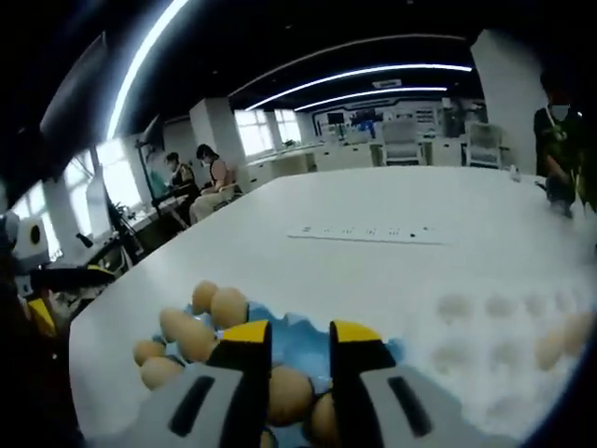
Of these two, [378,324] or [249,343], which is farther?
[378,324]

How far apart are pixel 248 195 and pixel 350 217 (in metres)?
0.56

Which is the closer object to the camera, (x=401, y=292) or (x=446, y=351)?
(x=446, y=351)

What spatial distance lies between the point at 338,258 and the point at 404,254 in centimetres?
9.9

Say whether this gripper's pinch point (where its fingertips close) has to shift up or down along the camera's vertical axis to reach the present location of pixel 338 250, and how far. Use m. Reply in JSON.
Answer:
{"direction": "up", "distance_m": 0.025}

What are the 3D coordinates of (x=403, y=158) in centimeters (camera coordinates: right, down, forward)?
(119.6, -85.3, 195.5)

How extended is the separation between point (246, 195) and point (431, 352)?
2.799 feet

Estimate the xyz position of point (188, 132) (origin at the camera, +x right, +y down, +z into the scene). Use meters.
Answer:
(-2.846, -2.522, 3.932)

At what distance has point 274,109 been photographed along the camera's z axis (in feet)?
18.42

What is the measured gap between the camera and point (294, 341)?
0.495 ft

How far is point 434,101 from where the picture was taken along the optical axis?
449.2 cm

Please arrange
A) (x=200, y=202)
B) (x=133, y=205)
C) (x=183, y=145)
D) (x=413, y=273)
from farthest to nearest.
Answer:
(x=183, y=145), (x=133, y=205), (x=200, y=202), (x=413, y=273)

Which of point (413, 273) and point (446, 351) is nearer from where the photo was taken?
point (446, 351)

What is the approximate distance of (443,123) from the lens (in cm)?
198.3

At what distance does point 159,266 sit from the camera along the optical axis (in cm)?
41.0

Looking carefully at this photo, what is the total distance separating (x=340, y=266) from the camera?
0.27 metres

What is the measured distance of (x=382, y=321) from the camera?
6.67 inches

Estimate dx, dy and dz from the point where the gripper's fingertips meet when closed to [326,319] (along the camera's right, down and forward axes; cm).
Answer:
(1.5, 3.9, 6.5)

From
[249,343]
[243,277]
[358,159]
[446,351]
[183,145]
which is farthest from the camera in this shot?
[183,145]

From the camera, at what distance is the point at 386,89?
14.323ft

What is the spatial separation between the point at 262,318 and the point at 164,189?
5.769 feet

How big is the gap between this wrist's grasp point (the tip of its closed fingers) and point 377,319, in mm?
88

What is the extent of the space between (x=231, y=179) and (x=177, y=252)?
186.2 cm

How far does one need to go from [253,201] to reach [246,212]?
0.12 meters

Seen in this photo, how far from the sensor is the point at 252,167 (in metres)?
3.21

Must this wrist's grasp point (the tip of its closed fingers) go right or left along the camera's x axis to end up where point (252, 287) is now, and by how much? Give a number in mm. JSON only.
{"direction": "left", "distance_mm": 82}

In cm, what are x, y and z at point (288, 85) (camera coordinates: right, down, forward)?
(-32.1, -382.6, 410.6)
